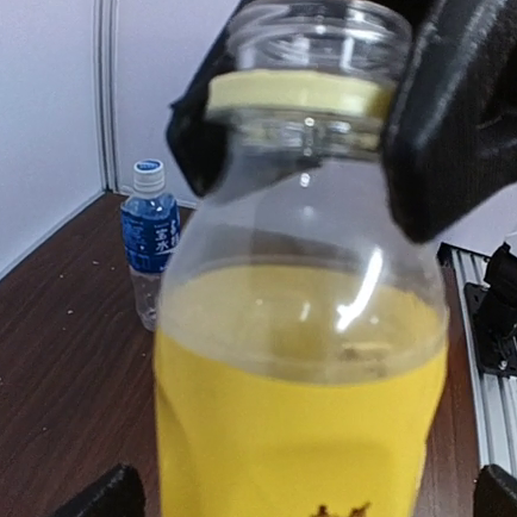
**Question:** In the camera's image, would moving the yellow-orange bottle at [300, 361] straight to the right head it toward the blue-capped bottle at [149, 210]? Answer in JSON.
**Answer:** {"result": "no"}

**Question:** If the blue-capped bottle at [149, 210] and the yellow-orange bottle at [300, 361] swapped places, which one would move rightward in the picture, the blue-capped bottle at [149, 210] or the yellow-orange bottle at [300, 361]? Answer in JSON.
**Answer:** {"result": "the blue-capped bottle"}

